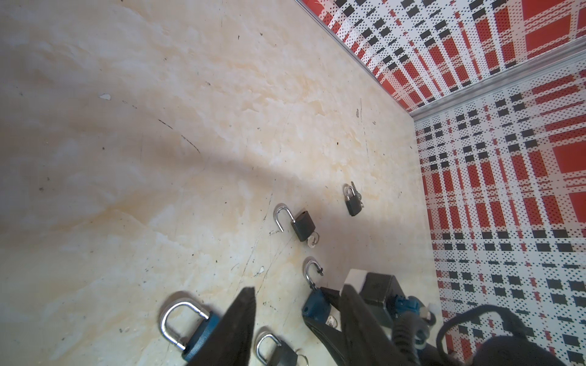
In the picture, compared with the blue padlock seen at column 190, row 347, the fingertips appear higher.
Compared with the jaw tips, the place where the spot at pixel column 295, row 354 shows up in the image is lower.
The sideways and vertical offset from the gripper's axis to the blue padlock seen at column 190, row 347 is 9.2 centimeters to the left and 11.4 centimeters down.
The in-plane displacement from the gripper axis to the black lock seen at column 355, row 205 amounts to 11.3 centimeters to the right and 12.5 centimeters down.
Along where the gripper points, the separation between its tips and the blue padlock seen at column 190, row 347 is 4.0 centimeters.
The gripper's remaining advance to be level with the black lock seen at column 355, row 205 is 26.7 centimeters.
